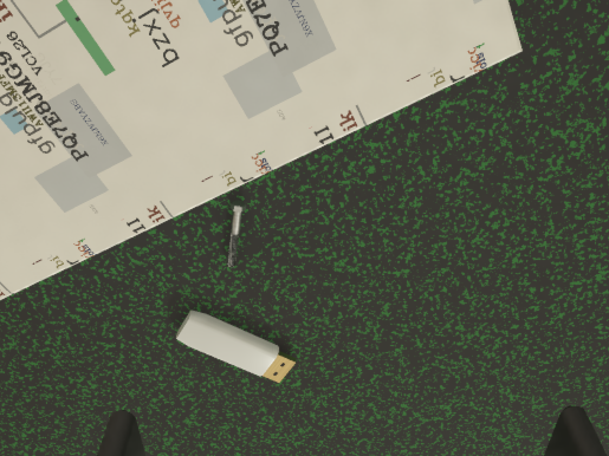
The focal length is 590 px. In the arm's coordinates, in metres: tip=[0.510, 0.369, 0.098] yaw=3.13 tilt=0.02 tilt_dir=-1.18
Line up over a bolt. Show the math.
Bolt: at (235, 229)
Where the gripper would land: (329, 174)
Gap right in the picture ≈ -0.033 m
Gap up in the picture ≈ -0.019 m
Picture right, in the arm's axes = (cos(yaw), sin(yaw)) = (cos(3.13), sin(3.13)) = (-1.000, 0.012)
Picture up, in the arm's axes = (-sin(yaw), cos(yaw)) = (-0.012, -1.000)
Move = gap right × picture right + gap up × picture up = -0.033 × (-1.000, 0.012) + (-0.019) × (-0.012, -1.000) = (0.033, 0.019) m
New position = tip + move = (0.510, 0.369) + (0.033, 0.019) = (0.543, 0.388) m
Length of the move = √(0.033² + 0.019²) = 0.038 m
Already lined up (within 0.02 m)? 0.038 ≥ 0.02, so no
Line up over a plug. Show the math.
Plug: at (234, 346)
Where the gripper would land: (329, 174)
Gap right in the picture ≈ -0.037 m
Gap up in the picture ≈ -0.072 m
Picture right, in the arm's axes = (cos(yaw), sin(yaw)) = (cos(3.13), sin(3.13)) = (-1.000, 0.012)
Picture up, in the arm's axes = (-sin(yaw), cos(yaw)) = (-0.012, -1.000)
Move = gap right × picture right + gap up × picture up = -0.037 × (-1.000, 0.012) + (-0.072) × (-0.012, -1.000) = (0.038, 0.072) m
New position = tip + move = (0.510, 0.369) + (0.038, 0.072) = (0.548, 0.441) m
Length of the move = √(0.038² + 0.072²) = 0.081 m
Already lined up (within 0.02 m)? 0.081 ≥ 0.02, so no
